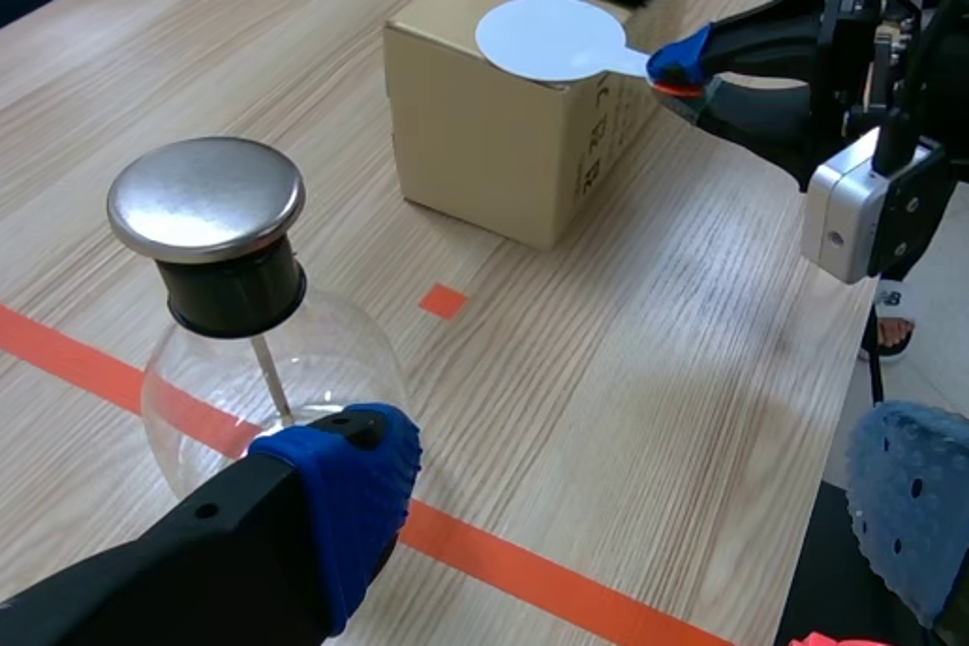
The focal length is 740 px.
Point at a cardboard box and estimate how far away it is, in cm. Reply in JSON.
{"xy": [506, 136], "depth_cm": 35.5}
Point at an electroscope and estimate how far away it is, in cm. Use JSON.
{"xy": [252, 342], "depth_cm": 22.0}
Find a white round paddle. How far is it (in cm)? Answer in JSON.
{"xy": [553, 32], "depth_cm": 34.2}
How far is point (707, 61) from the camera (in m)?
0.307
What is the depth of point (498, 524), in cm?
30.9
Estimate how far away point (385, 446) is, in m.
0.111
